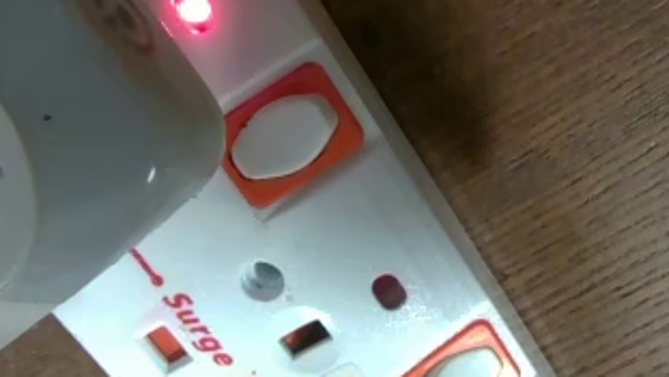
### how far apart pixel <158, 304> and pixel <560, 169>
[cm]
About 7.8 cm.

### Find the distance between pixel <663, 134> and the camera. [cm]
About 12.9 cm.

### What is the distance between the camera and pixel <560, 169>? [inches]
About 5.3 in.

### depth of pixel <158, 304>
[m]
About 0.125 m.

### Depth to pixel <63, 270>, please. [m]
About 0.090 m.

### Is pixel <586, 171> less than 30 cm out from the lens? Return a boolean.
True

